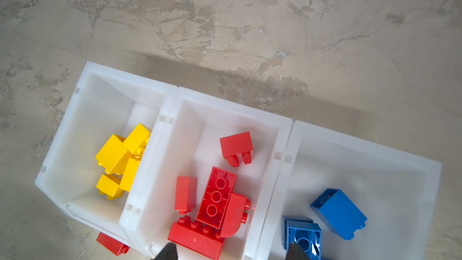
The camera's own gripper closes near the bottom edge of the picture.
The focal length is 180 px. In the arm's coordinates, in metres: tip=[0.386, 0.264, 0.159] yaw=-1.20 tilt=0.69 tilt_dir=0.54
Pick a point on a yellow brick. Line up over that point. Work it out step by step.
Yellow brick: pixel (113, 155)
Where the gripper would land: (245, 224)
Gap right in the image ~ -0.176 m
Gap up in the image ~ 0.078 m
Image right, in the arm's axes = (cos(yaw), sin(yaw)) = (cos(-1.20), sin(-1.20)) = (0.362, -0.932)
Image up, in the arm's axes = (-sin(yaw), cos(yaw)) = (0.932, 0.362)
Move = gap right * image right + gap up * image up = -0.176 * (0.362, -0.932) + 0.078 * (0.932, 0.362) = (0.009, 0.192) m
New position = tip + move = (0.386, 0.264) + (0.009, 0.192) = (0.395, 0.456) m
Length of the move = sqrt(0.009**2 + 0.192**2) = 0.192 m
Already lined up (within 0.02 m)? 0.192 >= 0.02, so no
